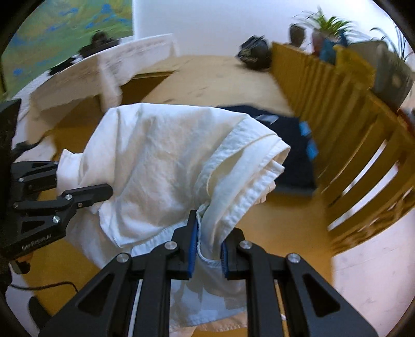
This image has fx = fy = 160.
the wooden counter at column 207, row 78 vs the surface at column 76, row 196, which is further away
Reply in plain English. Of the wooden counter at column 207, row 78 and the surface at column 76, row 196, the more distant from the viewpoint is the wooden counter at column 207, row 78.
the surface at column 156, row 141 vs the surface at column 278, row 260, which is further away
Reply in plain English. Of the surface at column 156, row 141 and the surface at column 278, row 260, the more distant from the viewpoint is the surface at column 156, row 141.
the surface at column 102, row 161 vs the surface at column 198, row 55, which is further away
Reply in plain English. Of the surface at column 102, row 161 and the surface at column 198, row 55, the more distant from the viewpoint is the surface at column 198, row 55.
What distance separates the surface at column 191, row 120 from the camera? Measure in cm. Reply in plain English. The camera is separated from the surface at column 191, row 120 by 14.6 centimeters.
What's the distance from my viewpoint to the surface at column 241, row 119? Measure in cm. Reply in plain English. The depth of the surface at column 241, row 119 is 13.6 centimeters.
